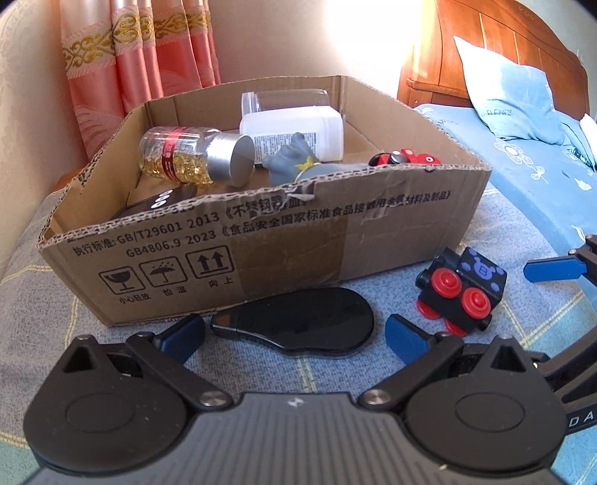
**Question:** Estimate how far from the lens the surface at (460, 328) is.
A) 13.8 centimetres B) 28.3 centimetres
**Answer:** A

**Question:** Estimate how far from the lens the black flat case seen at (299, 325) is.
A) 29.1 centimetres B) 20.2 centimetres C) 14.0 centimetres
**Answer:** C

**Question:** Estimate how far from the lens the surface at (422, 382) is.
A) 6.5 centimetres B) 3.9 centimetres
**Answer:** A

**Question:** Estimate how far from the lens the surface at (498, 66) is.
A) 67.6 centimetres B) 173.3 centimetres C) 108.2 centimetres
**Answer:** A

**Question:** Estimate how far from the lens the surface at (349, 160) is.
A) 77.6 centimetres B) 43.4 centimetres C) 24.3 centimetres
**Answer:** C

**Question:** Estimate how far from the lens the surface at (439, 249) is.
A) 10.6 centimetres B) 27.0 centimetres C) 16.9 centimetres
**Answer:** C

